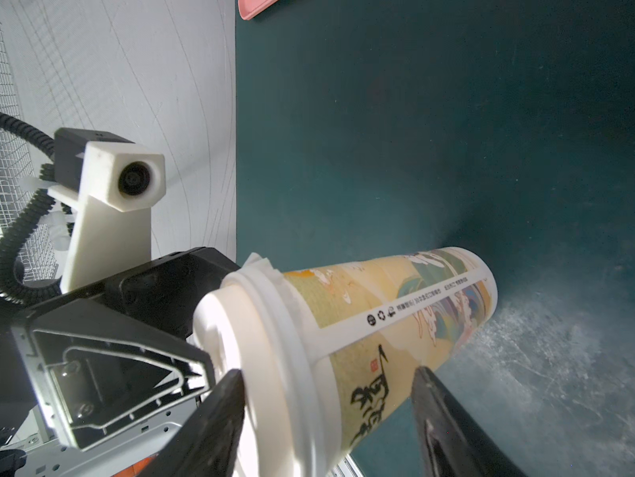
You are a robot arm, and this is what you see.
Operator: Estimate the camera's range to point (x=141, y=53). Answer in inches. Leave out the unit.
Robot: 18.6
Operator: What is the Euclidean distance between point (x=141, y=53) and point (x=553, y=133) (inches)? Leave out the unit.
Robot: 23.9
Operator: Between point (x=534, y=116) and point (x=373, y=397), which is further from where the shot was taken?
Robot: point (x=534, y=116)
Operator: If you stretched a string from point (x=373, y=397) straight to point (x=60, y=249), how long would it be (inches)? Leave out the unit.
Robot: 7.5
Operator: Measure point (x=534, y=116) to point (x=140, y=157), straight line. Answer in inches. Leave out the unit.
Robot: 9.3
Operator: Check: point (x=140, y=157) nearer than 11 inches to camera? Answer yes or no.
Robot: Yes
